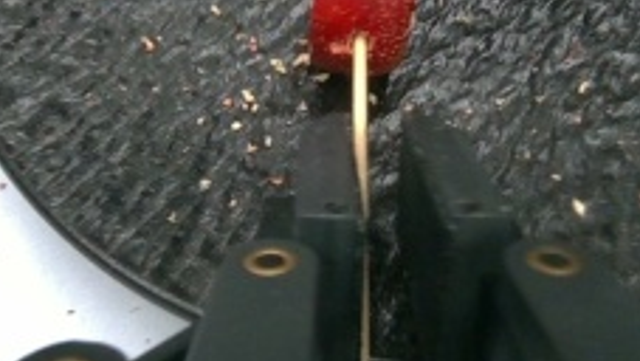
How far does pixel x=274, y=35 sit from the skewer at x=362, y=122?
4 cm.
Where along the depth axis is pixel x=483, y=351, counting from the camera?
8 cm.
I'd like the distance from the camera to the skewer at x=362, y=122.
10 cm.
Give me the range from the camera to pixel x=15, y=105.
12 cm.
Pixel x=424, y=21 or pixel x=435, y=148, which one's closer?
Pixel x=435, y=148.
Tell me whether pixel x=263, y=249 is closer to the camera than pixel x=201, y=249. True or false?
True.
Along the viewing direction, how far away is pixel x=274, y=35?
14 cm.
